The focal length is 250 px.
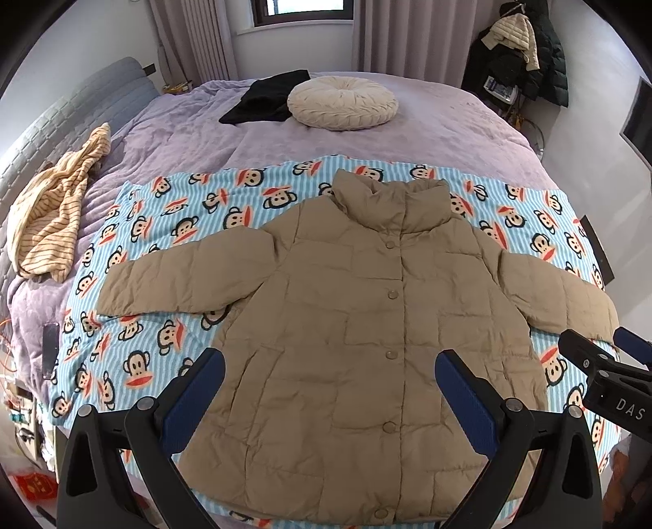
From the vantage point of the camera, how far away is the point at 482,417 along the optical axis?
0.064 meters

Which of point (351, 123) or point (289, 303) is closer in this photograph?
point (289, 303)

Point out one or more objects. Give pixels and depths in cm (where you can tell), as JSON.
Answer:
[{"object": "monkey-print blanket", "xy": [162, 219], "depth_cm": 51.7}, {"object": "black garment", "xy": [265, 97], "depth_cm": 74.4}, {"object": "yellow striped garment", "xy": [53, 215]}, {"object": "round cream cushion", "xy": [342, 101], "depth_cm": 61.3}, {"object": "tan puffer jacket", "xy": [359, 325], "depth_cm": 36.8}, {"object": "lilac cover", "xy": [428, 121], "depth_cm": 71.0}]

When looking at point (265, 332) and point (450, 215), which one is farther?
point (450, 215)

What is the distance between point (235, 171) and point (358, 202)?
0.344 m

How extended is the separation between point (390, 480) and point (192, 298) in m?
0.425

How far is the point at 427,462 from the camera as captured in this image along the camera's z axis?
243 millimetres

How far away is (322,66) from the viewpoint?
1.330 metres

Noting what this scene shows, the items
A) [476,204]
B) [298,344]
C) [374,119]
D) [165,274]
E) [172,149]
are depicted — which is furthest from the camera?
[172,149]

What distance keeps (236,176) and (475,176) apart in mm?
636

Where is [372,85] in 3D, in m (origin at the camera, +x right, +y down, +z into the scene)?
(0.154, -0.678, 0.686)

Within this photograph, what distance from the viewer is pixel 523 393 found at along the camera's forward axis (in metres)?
0.280

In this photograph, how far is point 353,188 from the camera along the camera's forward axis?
45.6cm

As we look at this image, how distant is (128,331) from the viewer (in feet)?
1.320

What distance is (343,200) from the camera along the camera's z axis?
459mm

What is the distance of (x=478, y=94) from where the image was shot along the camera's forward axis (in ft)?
3.940

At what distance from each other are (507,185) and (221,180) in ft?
2.519

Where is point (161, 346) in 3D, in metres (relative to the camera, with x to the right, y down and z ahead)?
(-0.310, 0.126, 0.380)
